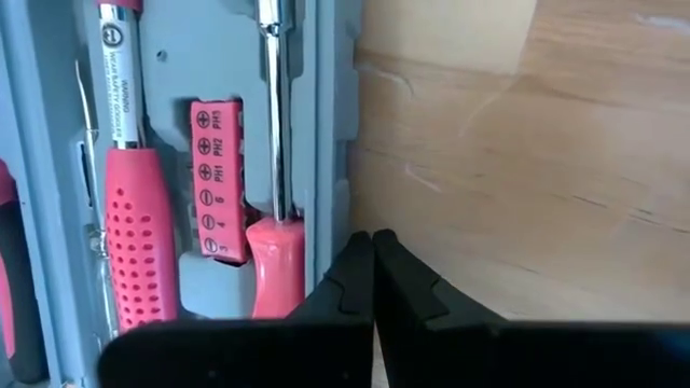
**Question:** If I'm looking through this camera, how far away is the bit holder (inches)? Just the number.
**Answer:** 4.0

**Question:** Actual length of the bit holder, please. [inches] Just the number.
**Answer:** 1.9

**Question:** How far away from the viewer does the screwdriver sit (inches)? Just the number.
**Answer:** 3.7

**Question:** How far apart, point to point, are the bit holder at pixel (216, 177) and the screwdriver at pixel (274, 162) (inches)? Just the number.
**Answer:** 0.8

